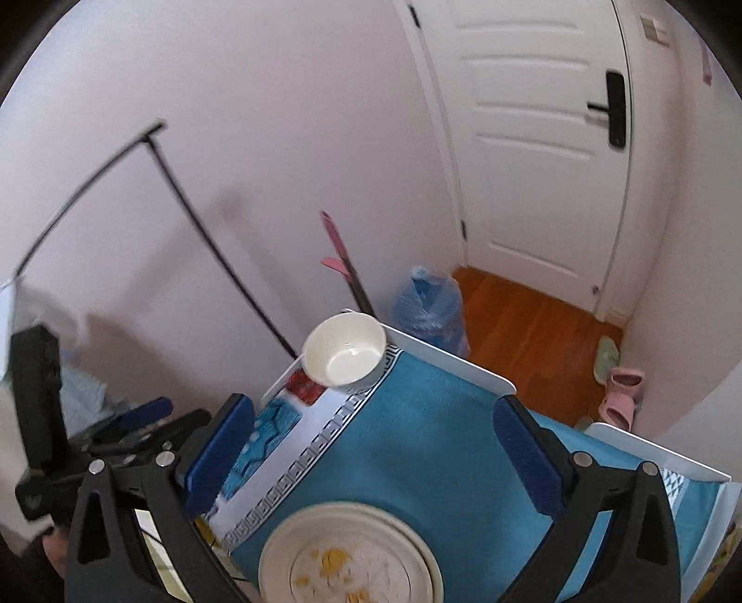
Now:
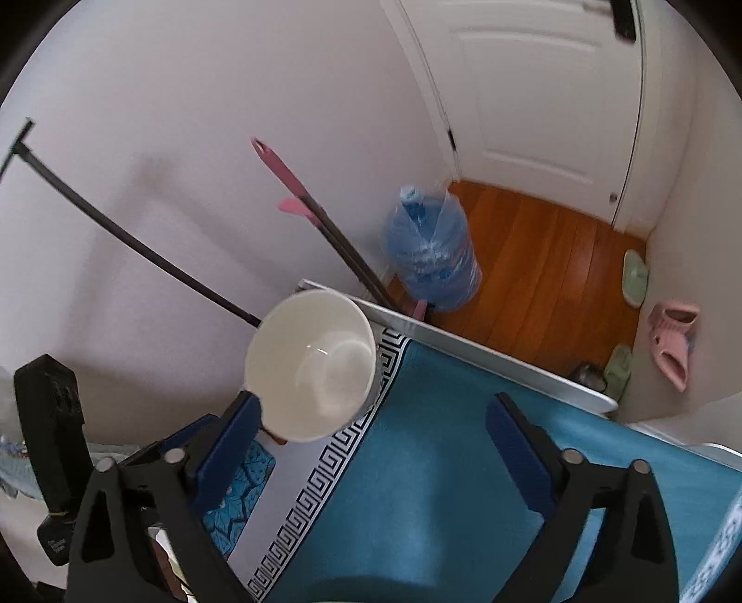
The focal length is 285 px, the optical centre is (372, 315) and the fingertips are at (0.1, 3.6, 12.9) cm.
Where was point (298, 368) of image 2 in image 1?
[335, 358]
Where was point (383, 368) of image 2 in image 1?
[384, 365]
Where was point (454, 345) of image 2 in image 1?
[442, 358]
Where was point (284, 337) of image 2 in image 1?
[329, 338]
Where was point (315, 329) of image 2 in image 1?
[352, 337]
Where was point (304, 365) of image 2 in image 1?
[336, 357]
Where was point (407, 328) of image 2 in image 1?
[407, 342]
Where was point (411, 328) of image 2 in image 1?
[409, 343]
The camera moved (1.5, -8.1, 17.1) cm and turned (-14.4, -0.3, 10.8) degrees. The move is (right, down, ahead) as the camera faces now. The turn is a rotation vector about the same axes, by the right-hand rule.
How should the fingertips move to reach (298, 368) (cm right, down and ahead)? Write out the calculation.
In image 1: (335, 358)
Lens distortion: small
Without the rotation = (335, 358) rotated by (14.4, 0.3, -10.8) degrees = (339, 292)
Parallax in y = 292 - 368 = -76 px
Pixels from centre = 292 - 315 = -23 px
Depth = (focal length * move down - pixels from centre * move ahead) / parallax = (285 * (-8.1) - (-23) * 17.1) / (-76) = (-2308.5 - (-393.3)) / (-76) = -1915.2 / (-76) = 25.2 cm
Right of the camera ≈ -6.9 cm
Down from the camera ≈ 4.9 cm
Offset = (right, down, depth) - fingertips = (-6.9, 4.9, 25.2) - (0.1, 3.6, 12.9) = (-7.0, 1.3, 12.3) cm
If I closed now, would that point be between the fingertips? no
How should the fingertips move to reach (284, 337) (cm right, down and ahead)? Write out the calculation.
In image 1: (329, 338)
Lens distortion: small
Without the rotation = (329, 338) rotated by (14.4, 0.3, -10.8) degrees = (329, 274)
Parallax in y = 274 - 337 = -63 px
Pixels from centre = 274 - 315 = -41 px
Depth = (focal length * move down - pixels from centre * move ahead) / parallax = (285 * (-8.1) - (-41) * 17.1) / (-63) = (-2308.5 - (-701.1)) / (-63) = -1607.4 / (-63) = 25.5 cm
Right of the camera ≈ -8.2 cm
Down from the camera ≈ 2.1 cm
Offset = (right, down, depth) - fingertips = (-8.2, 2.1, 25.5) - (0.1, 3.6, 12.9) = (-8.3, -1.5, 12.6) cm
If I closed now, would that point be between the fingertips? no
